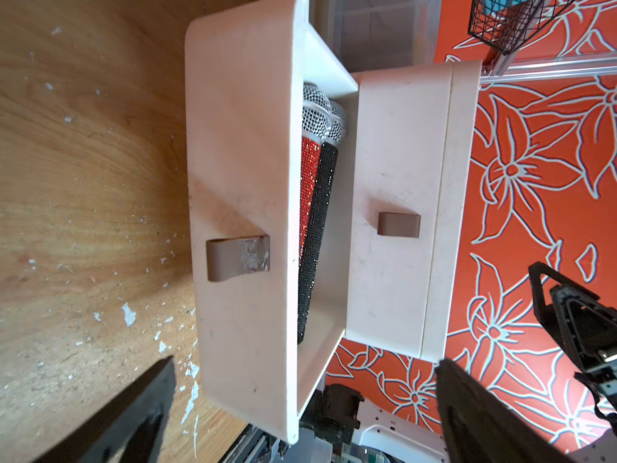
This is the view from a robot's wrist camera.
Does the black sequined microphone @ column 316, row 209 lie closer than 0.1m to the tips of the claw?
[A] No [B] Yes
[A] No

What's the remaining forward stroke to the drawer @ column 255, row 50?
[A] 0.10m [B] 0.06m
[A] 0.10m

Checking alignment with the drawer @ column 255, row 50: does the arm go left or right?
[A] left [B] right
[A] left

